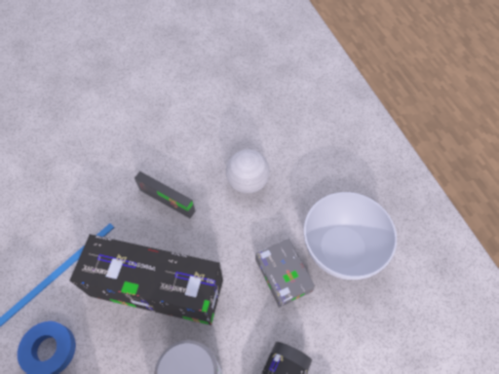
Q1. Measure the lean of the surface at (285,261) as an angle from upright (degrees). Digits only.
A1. 90

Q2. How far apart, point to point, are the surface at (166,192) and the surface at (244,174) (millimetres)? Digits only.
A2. 117

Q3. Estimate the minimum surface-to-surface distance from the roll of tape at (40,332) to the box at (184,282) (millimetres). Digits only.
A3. 47

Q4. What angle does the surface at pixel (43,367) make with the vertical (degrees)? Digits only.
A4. 90

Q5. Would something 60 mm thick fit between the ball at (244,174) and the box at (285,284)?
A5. yes

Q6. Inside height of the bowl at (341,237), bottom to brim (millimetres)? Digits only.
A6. 52

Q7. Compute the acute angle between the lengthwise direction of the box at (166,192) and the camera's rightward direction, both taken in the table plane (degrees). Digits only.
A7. 31

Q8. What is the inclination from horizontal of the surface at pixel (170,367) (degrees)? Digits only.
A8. 0

